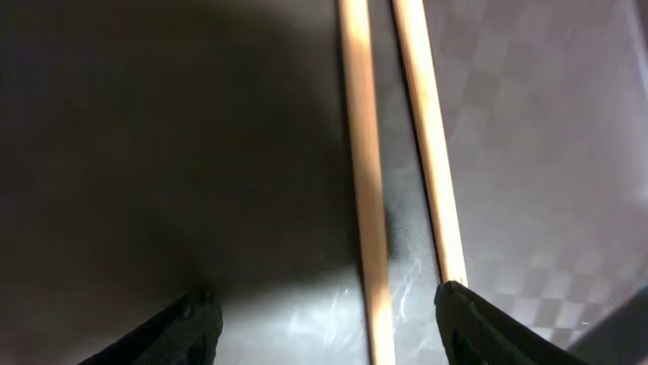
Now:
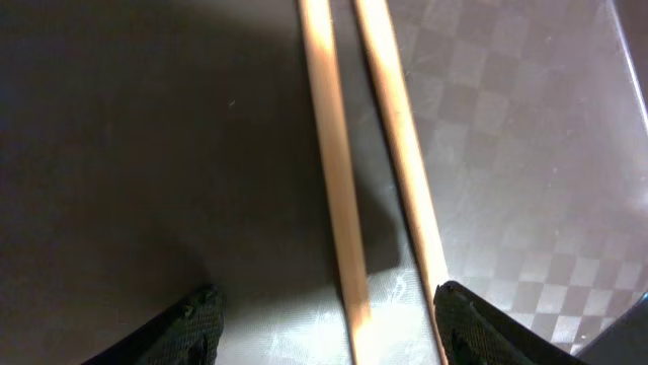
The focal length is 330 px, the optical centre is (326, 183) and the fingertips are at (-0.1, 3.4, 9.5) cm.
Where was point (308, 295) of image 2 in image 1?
[330, 274]
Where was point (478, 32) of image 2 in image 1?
[501, 25]
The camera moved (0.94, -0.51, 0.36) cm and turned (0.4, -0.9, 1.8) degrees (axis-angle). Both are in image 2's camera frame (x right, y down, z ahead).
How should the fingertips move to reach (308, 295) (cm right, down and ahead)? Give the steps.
In image 1: (330, 274)
Lens distortion: small
With the camera's turn undone = (330, 274) rotated by (-0.4, 0.9, -1.8) degrees = (338, 276)
Disparity in x = 338 - 308 = 30 px
Pixels from centre = 338 - 326 = 12 px
Depth = (focal length × move right - pixels from centre × move ahead) / disparity = (330 × 0.94 - 12 × 0.36) / 30 = (310.2 - 4.32) / 30 = 305.88 / 30 = 10.2 cm
Right of the camera = (x - centre x) × depth / focal length = (308 - 326) × 10.2 / 330 = -0.6 cm
Down from the camera = (y - centre y) × depth / focal length = (295 - 183) × 10.2 / 330 = 3.5 cm
Offset = (right, down, depth) - fingertips = (-0.6, 3.5, 10.2) - (-0.1, 3.4, 9.5) = (-0.5, 0.1, 0.7) cm
Between the fingers? maybe
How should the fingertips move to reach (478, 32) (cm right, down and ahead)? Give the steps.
In image 1: (501, 25)
Lens distortion: small
With the camera's turn undone = (501, 25) rotated by (-0.4, 0.9, -1.8) degrees = (502, 21)
Disparity in x = 502 - 478 = 24 px
Pixels from centre = 502 - 326 = 176 px
Depth = (focal length × move right - pixels from centre × move ahead) / disparity = (330 × 0.94 - 176 × 0.36) / 24 = (310.2 - 63.36) / 24 = 246.84 / 24 = 10.3 cm
Right of the camera = (x - centre x) × depth / focal length = (478 - 326) × 10.3 / 330 = 4.7 cm
Down from the camera = (y - centre y) × depth / focal length = (32 - 183) × 10.3 / 330 = -4.7 cm
Offset = (right, down, depth) - fingertips = (4.7, -4.7, 10.3) - (-0.1, 3.4, 9.5) = (4.8, -8.1, 0.8) cm
Between the fingers? no
